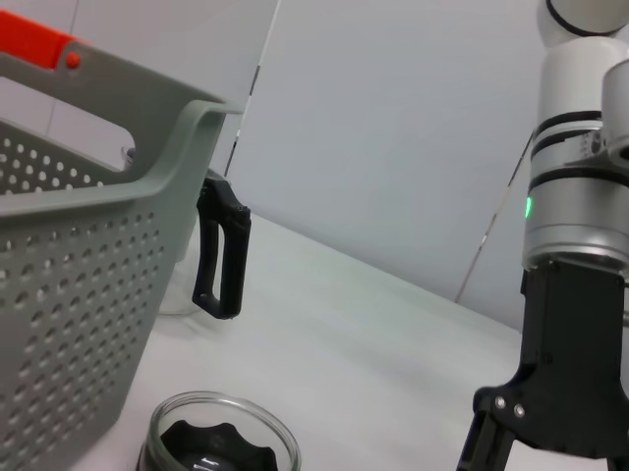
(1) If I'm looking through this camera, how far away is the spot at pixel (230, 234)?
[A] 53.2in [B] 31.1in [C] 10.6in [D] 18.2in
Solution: D
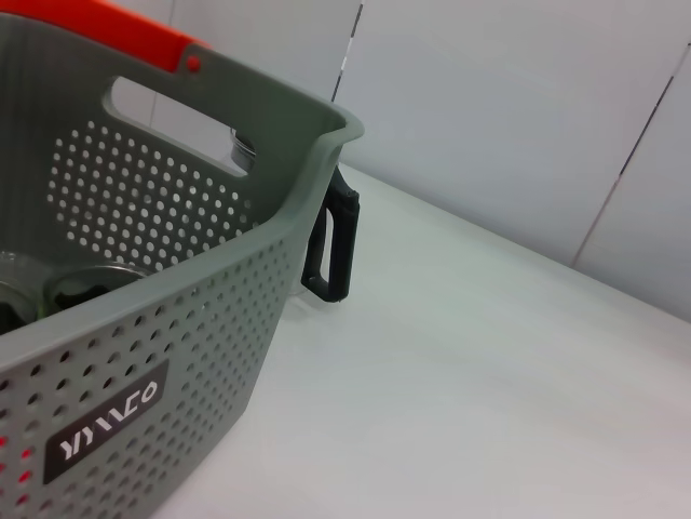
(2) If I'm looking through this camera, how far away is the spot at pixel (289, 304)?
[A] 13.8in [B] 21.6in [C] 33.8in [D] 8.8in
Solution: B
